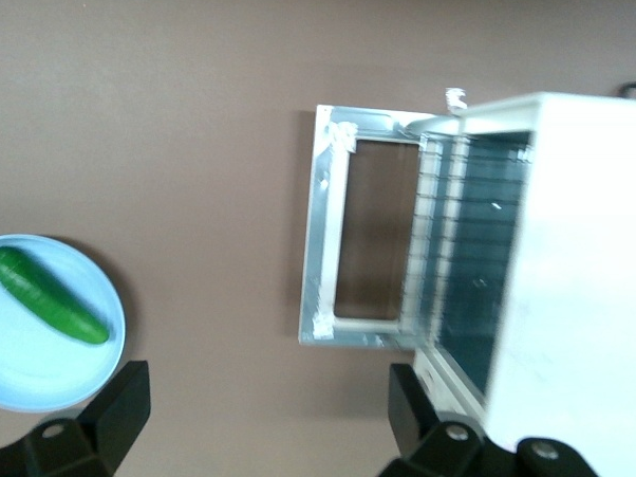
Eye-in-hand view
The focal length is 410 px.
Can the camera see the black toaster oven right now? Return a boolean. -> False
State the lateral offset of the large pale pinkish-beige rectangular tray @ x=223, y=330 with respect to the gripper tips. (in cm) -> Large pale pinkish-beige rectangular tray not found
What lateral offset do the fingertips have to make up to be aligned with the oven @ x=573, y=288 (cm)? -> Right: 23.7 centimeters
